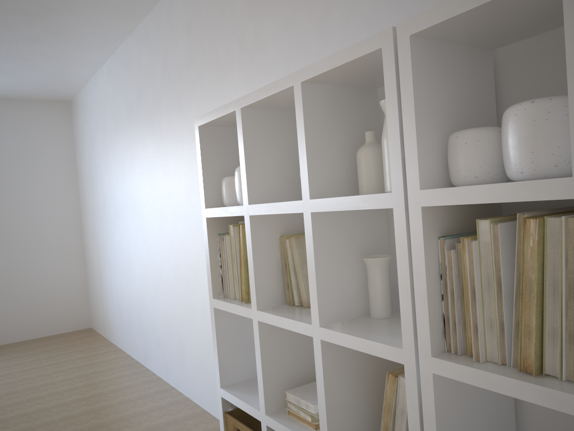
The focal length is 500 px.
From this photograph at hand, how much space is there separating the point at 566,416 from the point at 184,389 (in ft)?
9.40

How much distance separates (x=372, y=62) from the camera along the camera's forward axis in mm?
1396

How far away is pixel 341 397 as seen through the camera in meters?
1.64

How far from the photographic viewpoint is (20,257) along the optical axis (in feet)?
18.9

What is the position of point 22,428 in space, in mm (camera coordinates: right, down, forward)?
(-1752, 1355, 3288)

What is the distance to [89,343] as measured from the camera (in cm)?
542

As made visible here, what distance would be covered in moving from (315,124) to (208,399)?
7.69 feet

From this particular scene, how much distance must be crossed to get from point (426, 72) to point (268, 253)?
38.3 inches

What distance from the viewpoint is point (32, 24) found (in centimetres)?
362

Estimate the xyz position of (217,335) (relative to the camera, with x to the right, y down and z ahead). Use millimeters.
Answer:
(-315, 509, 2262)

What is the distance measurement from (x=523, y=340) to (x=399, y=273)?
33 cm

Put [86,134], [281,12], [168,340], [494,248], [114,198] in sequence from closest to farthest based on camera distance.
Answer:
[494,248], [281,12], [168,340], [114,198], [86,134]

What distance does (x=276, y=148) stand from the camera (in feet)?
6.49

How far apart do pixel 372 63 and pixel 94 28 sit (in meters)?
3.11

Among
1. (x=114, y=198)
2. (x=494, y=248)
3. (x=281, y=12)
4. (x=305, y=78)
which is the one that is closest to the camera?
(x=494, y=248)

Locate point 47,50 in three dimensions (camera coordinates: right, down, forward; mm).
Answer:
(-2019, -1457, 4187)

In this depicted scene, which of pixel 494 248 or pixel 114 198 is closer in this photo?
pixel 494 248

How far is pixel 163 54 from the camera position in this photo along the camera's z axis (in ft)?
11.3

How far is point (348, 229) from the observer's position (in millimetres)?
1663

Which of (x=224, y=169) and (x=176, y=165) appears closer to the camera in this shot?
(x=224, y=169)

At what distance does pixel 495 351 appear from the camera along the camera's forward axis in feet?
3.71

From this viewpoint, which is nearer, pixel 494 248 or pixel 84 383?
pixel 494 248

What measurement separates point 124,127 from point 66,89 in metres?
1.67
